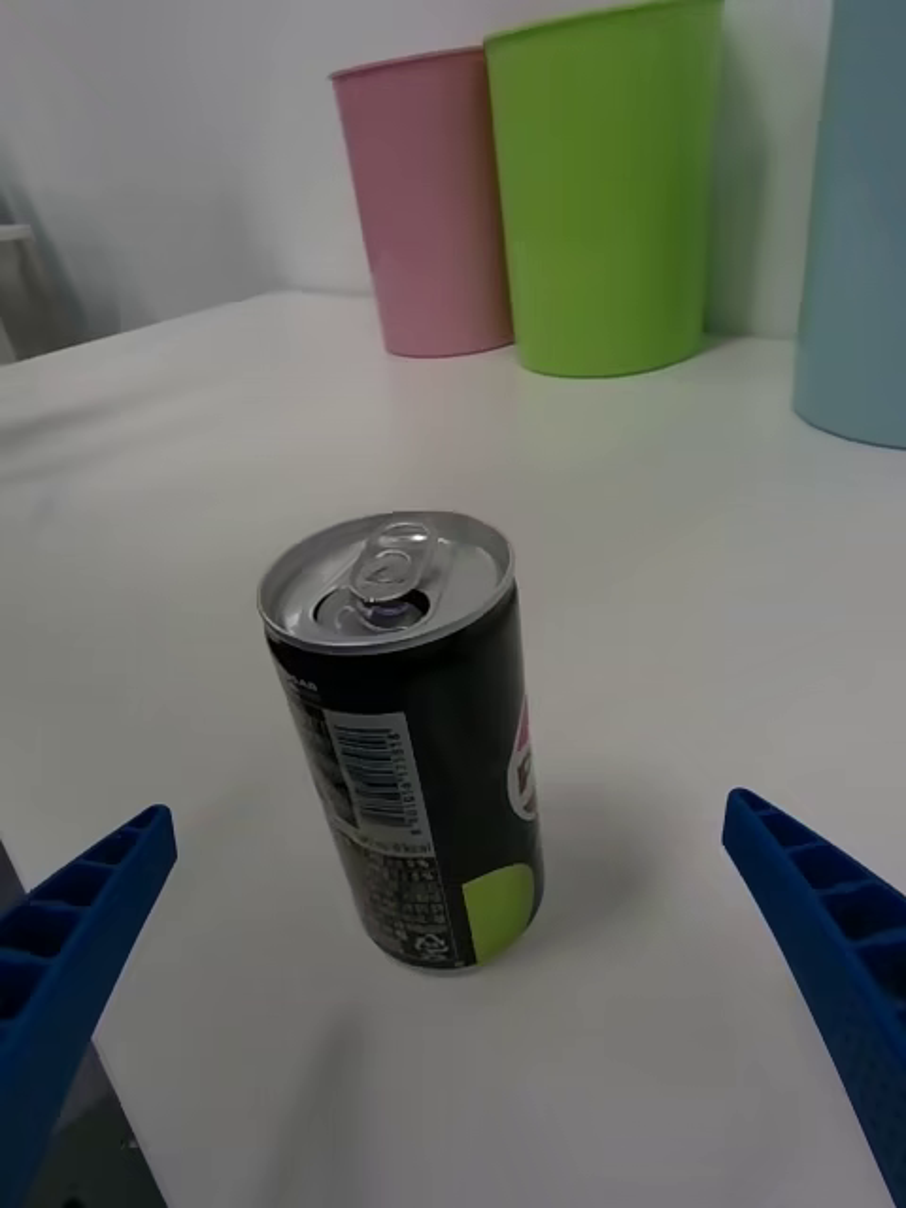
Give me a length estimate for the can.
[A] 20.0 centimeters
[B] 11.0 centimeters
[B] 11.0 centimeters
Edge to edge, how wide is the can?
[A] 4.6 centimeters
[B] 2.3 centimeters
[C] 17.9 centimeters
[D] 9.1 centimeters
[A] 4.6 centimeters
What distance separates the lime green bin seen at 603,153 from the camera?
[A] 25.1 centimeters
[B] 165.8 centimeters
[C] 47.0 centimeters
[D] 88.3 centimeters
[C] 47.0 centimeters
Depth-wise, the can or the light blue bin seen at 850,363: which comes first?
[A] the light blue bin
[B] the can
[B] the can
